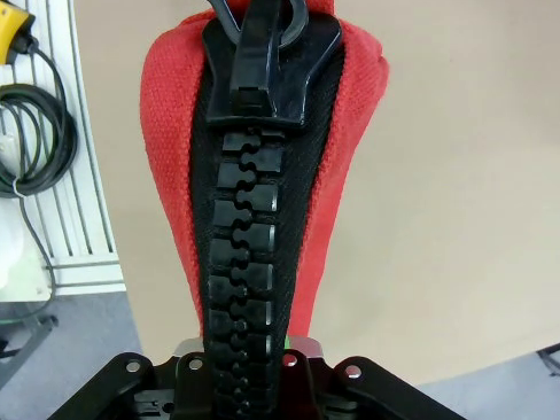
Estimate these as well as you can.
[INFO] distance between pixel (523, 196) and the black zip at pixel (248, 214): 43 centimeters
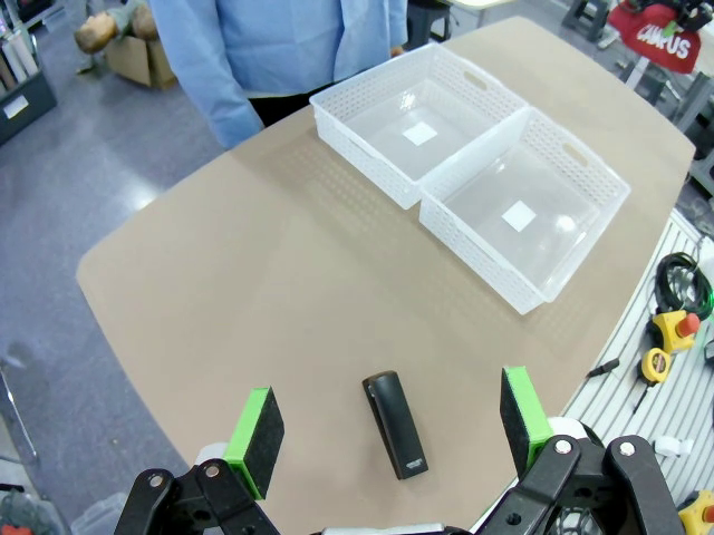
[INFO] distance between pixel (474, 465) and the black stapler at pixel (398, 438): 11 centimeters
